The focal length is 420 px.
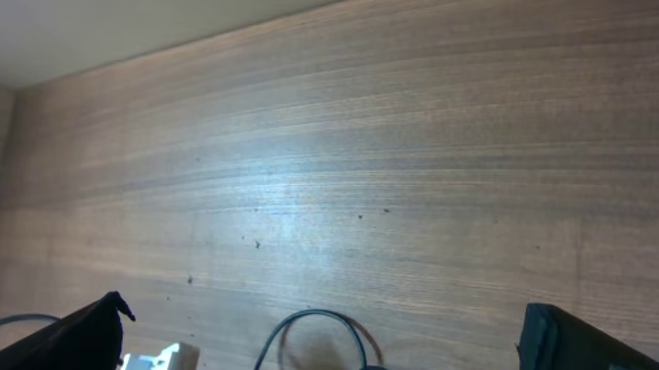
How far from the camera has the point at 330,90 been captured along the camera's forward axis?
21.18 inches

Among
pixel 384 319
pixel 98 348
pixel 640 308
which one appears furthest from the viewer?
pixel 384 319

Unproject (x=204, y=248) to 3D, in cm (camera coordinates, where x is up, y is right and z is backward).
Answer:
(-8.9, -17.6, -59.8)

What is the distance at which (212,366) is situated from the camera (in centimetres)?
55.7

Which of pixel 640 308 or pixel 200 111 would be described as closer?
pixel 640 308

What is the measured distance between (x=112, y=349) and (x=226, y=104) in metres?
0.563

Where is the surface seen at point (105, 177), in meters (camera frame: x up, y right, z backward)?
(0.013, -0.394, -0.738)

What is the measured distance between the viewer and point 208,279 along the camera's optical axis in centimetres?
58.4

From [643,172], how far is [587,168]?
42 mm

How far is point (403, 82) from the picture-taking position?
491 millimetres

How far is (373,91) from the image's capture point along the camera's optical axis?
0.508m

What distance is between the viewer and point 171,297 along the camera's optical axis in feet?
2.011

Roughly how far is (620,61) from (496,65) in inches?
4.31

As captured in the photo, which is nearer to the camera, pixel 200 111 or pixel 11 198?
pixel 200 111

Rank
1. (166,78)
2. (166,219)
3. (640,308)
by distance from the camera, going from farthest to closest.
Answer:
(166,78), (166,219), (640,308)

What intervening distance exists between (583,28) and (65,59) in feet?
2.782

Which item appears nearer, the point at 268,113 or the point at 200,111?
the point at 268,113

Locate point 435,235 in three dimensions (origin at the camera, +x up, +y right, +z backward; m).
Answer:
(-0.052, 0.110, -0.445)

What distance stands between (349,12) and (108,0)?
0.345m

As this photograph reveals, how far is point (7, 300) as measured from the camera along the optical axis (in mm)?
824

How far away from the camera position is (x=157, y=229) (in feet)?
2.135

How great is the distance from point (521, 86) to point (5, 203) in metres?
1.012

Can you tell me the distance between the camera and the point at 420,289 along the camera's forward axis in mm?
443
